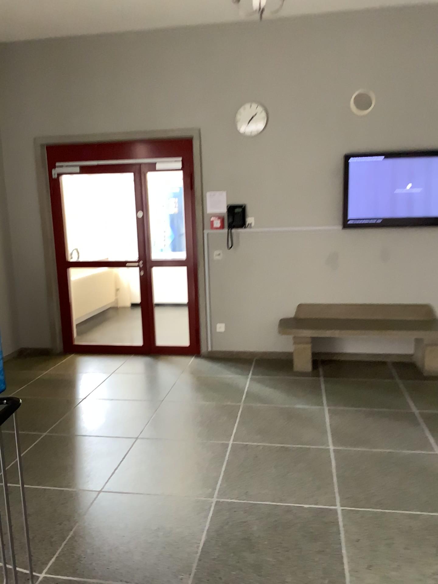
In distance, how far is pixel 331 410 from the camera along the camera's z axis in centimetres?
389

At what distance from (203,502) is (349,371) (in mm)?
2459

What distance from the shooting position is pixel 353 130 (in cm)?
493

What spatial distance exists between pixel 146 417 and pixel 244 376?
1267 mm

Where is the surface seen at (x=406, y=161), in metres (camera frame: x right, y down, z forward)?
(1.83, -1.21, 4.74)

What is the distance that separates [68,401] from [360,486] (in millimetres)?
2549

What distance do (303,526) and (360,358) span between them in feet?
8.89

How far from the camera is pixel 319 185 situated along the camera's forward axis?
4992 millimetres

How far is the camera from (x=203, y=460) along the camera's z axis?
125 inches

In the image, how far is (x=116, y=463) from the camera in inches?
125

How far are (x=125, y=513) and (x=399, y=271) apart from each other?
3.61 m

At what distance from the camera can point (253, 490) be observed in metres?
2.81

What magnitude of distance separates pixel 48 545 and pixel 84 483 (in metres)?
0.55

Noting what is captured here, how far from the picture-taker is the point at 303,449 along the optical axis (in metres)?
3.28

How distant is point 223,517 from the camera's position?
8.44 feet

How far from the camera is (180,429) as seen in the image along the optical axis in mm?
3645

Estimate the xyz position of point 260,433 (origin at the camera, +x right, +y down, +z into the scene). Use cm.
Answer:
(31, 108, 354)

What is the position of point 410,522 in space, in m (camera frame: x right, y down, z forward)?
(0.99, 1.21, 2.49)
